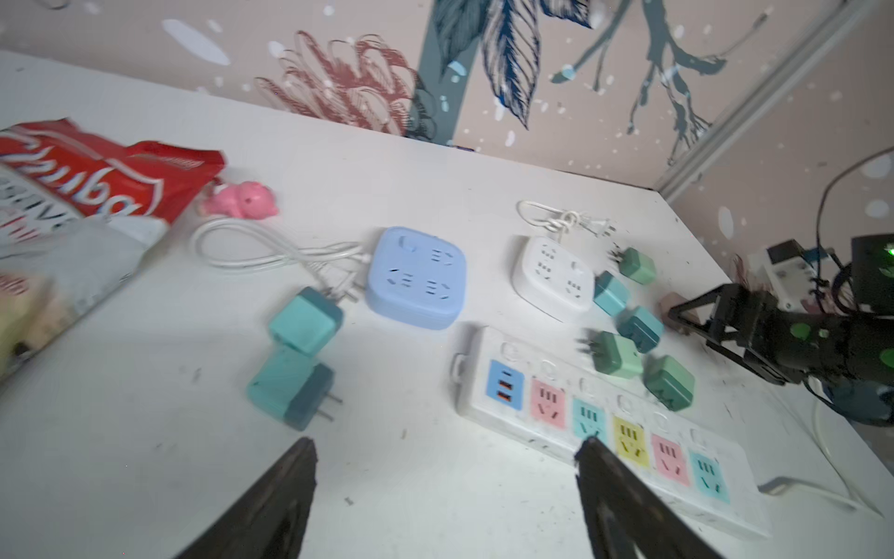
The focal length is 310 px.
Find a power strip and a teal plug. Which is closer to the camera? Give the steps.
Power strip: pixel (535, 398), depth: about 27.9 cm
Teal plug: pixel (305, 324), depth: about 25.1 cm
Comparison: 25.1 < 27.9
Closer to the camera: teal plug
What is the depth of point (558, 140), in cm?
63.0
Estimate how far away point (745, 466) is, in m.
0.32
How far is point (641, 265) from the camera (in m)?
0.48
